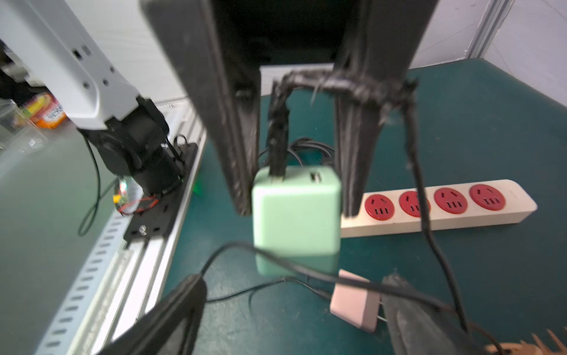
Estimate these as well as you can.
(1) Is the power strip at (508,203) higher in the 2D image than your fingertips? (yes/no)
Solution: Yes
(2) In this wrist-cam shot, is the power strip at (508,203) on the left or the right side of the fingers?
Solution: Right
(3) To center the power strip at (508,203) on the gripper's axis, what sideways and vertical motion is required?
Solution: 0.280 m to the right, 0.058 m down
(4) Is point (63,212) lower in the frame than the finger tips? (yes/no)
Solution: No
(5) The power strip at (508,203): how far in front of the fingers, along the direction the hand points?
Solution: ~0.150 m
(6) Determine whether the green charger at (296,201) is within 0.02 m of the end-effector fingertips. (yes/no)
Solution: No
